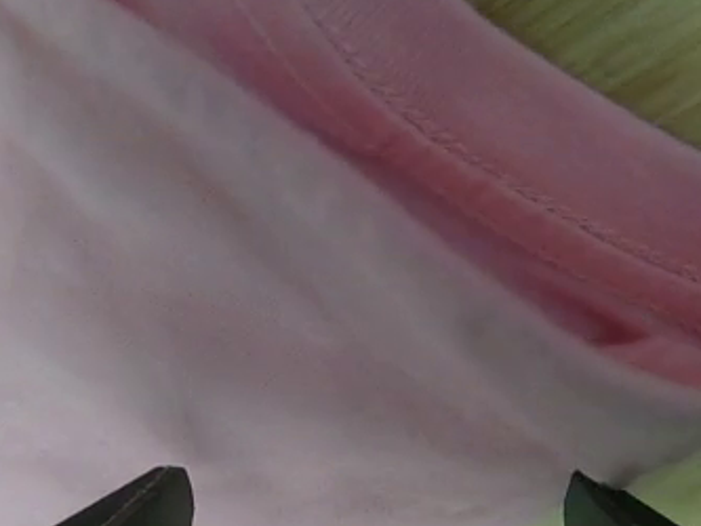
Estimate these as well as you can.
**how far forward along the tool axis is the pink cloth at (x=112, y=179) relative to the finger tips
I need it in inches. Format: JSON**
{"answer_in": 0.9}

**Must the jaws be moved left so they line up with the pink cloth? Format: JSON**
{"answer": true}

